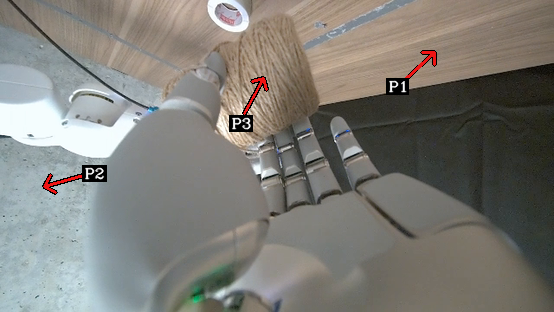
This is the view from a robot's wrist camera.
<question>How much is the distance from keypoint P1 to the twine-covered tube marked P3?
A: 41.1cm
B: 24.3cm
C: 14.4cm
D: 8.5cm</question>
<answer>A</answer>
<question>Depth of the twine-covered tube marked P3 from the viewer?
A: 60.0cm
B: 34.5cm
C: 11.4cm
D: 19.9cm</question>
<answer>C</answer>
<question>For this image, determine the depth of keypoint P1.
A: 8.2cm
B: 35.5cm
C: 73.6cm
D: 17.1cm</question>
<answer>B</answer>
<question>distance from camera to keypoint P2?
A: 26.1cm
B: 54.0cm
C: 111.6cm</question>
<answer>B</answer>
